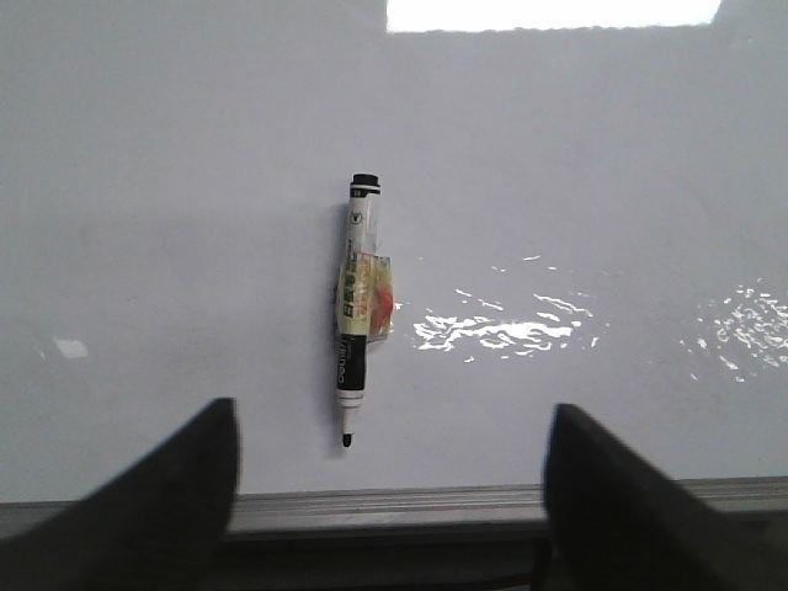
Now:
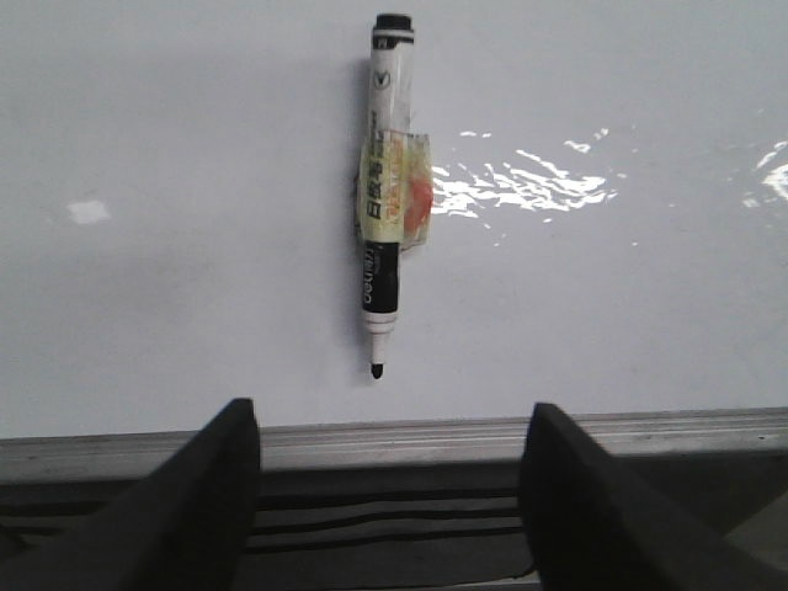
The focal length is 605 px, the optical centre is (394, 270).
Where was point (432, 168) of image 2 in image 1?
[392, 283]
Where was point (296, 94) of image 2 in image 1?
[293, 227]
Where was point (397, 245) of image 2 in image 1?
[364, 338]
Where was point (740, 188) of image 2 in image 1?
[625, 303]
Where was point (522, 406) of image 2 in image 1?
[468, 477]
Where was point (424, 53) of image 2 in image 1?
[387, 202]
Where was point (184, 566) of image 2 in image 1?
on the gripper
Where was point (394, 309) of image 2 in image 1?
[362, 388]
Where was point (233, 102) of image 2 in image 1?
[246, 232]
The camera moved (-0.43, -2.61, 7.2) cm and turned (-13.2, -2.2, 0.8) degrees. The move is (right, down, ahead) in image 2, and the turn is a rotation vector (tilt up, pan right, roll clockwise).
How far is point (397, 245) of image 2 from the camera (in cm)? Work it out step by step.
Match in image 1: (364, 338)
Lens distortion: small
Without the rotation = (364, 338) rotated by (13.2, 2.2, -0.8) degrees = (387, 198)
Shift in y = 198 - 245 = -47 px
Pixels from centre = 198 - 270 = -72 px
Depth = (focal length * move down - pixels from centre * move ahead) / shift = (605 * (-2.61) - (-72) * 7.2) / (-47) = (-1579.05 - (-518.4)) / (-47) = -1060.65 / (-47) = 22.6 cm
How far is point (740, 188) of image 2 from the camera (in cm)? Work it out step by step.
Match in image 1: (625, 303)
Lens distortion: small
Without the rotation = (625, 303) rotated by (13.2, 2.2, -0.8) degrees = (655, 158)
Shift in x = 655 - 740 = -85 px
Pixels from centre = 655 - 394 = 261 px
Depth = (focal length * move right - pixels from centre * move ahead) / shift = (605 * (-0.43) - 261 * 7.2) / (-85) = (-260.15 - 1879.2) / (-85) = -2139.35 / (-85) = 25.2 cm
